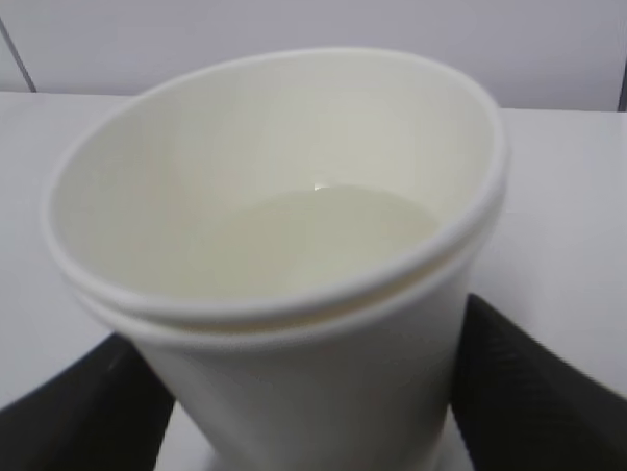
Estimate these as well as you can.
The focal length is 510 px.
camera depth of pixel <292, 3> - 0.28 m
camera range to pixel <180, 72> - 0.34 m
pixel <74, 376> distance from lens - 0.08 m
